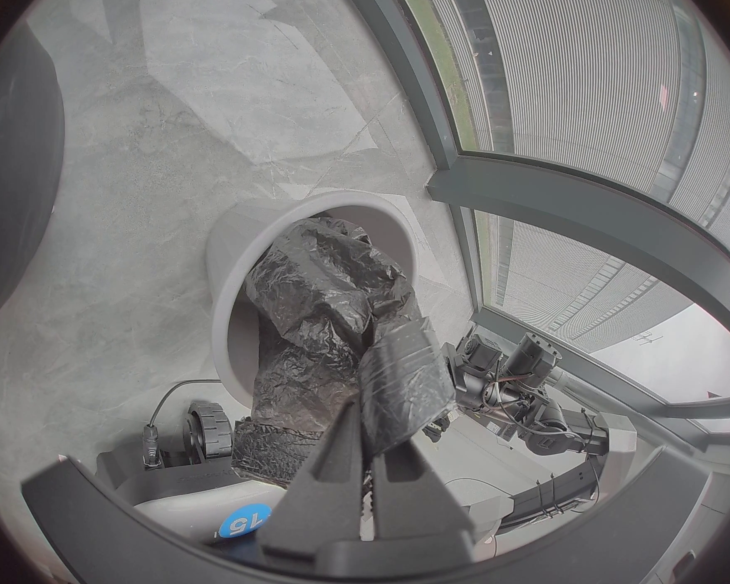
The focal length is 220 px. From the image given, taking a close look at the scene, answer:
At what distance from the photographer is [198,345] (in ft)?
1.046

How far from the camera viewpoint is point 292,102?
25.9 cm

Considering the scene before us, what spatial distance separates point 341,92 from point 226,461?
0.678 m

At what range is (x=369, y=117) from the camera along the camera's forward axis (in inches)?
14.29

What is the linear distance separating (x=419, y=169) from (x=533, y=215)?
31.6cm

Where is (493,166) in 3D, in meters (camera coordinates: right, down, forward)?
(0.349, -0.339, 0.480)

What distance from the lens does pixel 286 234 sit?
0.111 m

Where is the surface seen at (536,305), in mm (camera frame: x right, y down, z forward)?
(1132, 96, 1201)

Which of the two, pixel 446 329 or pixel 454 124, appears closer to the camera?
pixel 454 124

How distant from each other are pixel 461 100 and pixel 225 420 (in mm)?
872

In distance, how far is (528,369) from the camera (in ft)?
0.715

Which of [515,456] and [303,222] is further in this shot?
[515,456]

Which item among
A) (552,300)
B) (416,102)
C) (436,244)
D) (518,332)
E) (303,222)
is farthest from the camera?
(518,332)

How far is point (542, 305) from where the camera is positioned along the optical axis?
1143mm

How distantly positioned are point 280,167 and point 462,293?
1244 millimetres

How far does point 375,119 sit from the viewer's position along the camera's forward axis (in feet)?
1.231

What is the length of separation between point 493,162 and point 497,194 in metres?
0.126

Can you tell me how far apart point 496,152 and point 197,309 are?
2.573 feet

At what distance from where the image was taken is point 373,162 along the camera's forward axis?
424 millimetres

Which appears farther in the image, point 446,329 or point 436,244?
point 446,329

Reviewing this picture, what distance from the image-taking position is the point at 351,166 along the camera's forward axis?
0.392 m

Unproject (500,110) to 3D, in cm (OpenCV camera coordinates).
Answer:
(31.9, -42.1, 35.3)

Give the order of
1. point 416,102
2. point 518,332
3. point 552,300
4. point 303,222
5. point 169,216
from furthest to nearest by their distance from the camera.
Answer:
point 518,332, point 552,300, point 416,102, point 169,216, point 303,222
